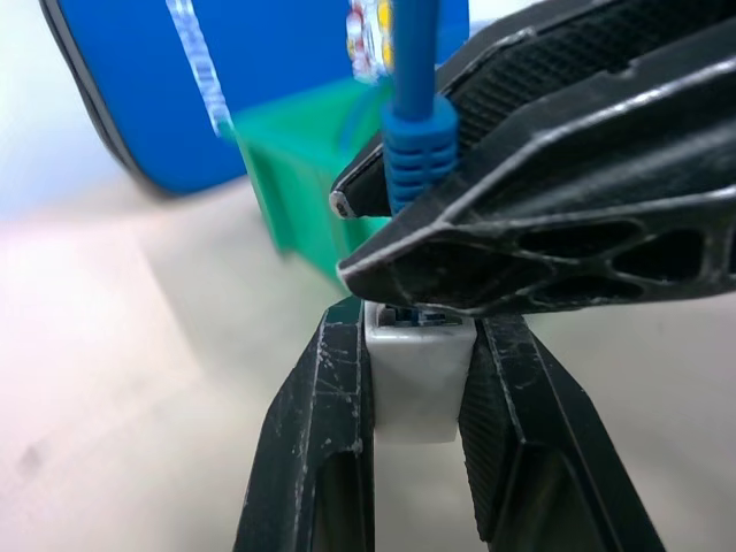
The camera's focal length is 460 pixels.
Q1. Checking: how far is the spot at (85, 20) from the white coupler near (419, 389)?
A1. around 0.336 metres

Q2. Checking: how far is the spot at (559, 380) from the spot at (508, 338)?
A2. around 0.009 metres

Q3. Checking: how far is the spot at (500, 305) from the spot at (315, 286)?
A3. around 0.170 metres

Q4. Checking: how far is the spot at (484, 490) from the spot at (427, 294)?
A4. around 0.031 metres

Q5. What's the distance from my viewpoint to the white coupler near (419, 389)?
A5. around 0.077 metres

